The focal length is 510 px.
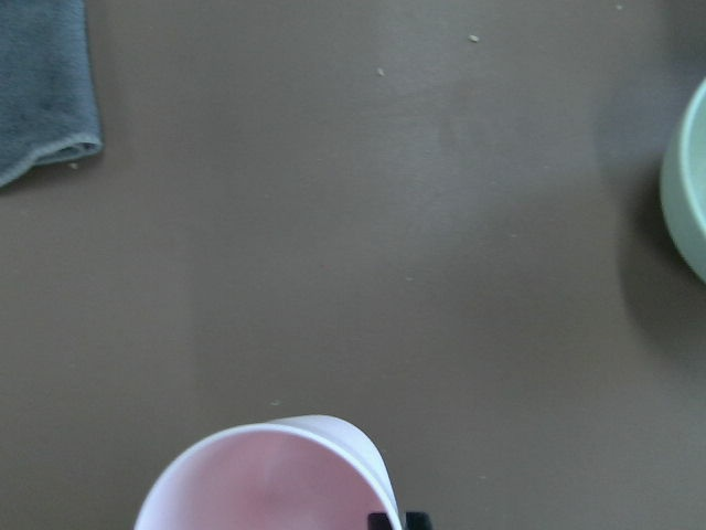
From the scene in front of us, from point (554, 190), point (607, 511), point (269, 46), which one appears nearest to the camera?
point (607, 511)

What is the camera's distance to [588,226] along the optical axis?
0.27m

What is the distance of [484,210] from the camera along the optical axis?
0.884 feet

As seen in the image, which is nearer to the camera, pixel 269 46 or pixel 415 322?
pixel 415 322

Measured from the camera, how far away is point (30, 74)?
287mm

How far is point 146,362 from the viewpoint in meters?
0.26

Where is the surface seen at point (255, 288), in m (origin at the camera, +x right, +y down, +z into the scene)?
(-0.052, 0.013, 0.266)

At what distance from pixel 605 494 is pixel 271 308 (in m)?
0.18

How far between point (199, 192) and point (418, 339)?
142 mm

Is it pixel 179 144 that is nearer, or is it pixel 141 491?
pixel 141 491

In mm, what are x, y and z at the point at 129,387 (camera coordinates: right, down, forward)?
(-113, 62, 257)

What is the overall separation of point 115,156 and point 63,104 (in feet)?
0.12

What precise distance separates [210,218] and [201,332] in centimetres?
6.2

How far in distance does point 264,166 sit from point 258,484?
0.527 ft

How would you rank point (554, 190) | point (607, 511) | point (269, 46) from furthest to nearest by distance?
point (269, 46)
point (554, 190)
point (607, 511)

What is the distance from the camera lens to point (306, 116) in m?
0.29

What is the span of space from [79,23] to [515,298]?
0.953ft

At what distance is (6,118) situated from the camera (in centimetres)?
28.2

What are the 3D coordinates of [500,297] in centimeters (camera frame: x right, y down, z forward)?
(7.4, 1.7, 25.9)

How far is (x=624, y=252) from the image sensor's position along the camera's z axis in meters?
0.26

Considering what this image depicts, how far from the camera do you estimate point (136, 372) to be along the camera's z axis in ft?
0.85

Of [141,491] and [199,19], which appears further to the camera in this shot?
[199,19]

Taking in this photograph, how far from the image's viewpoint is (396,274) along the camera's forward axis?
264mm
